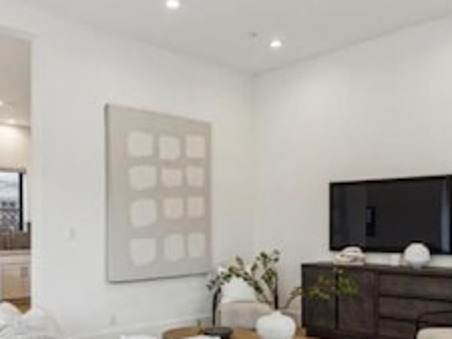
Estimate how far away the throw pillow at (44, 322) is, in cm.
438.3
